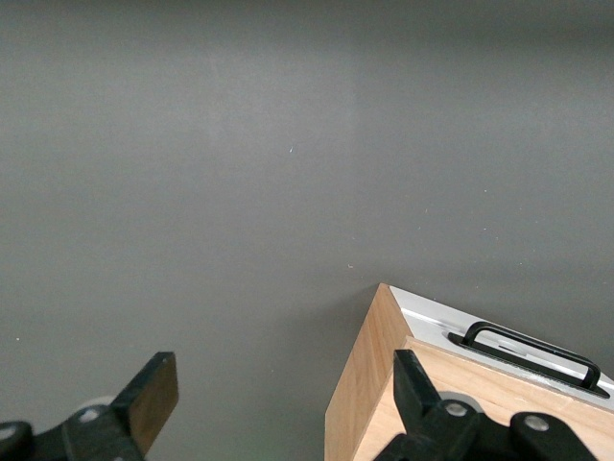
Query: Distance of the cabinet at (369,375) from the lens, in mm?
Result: 481
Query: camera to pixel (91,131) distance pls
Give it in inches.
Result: 22.9
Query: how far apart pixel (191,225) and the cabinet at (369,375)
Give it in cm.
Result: 35.5
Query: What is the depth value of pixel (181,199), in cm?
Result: 59.5
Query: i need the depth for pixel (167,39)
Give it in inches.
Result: 21.9
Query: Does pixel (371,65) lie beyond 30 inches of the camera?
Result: no
